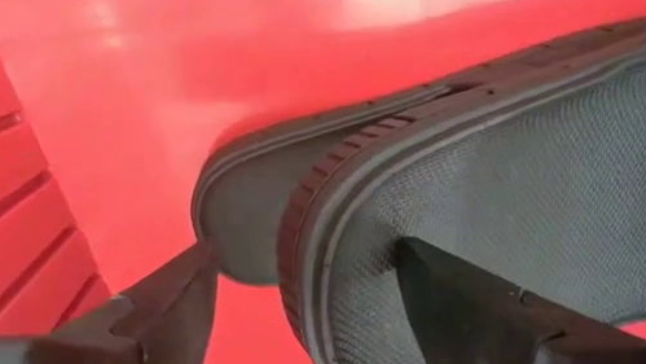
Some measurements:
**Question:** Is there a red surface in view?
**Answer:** Yes, there is.

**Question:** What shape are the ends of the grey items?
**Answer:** Their visible ends are rounded.

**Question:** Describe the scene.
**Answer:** Two grey items with dark reddish-brown ribbed edges, resembling footwear, are seen against a glossy red surface. The nearer one has a mesh-like texture. Dark gripper fingers reach in from the bottom, and red slats are visible at the left.

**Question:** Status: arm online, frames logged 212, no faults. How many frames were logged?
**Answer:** The status message says 212 frames were logged.

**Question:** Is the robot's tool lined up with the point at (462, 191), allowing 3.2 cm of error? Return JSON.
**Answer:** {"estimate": false}

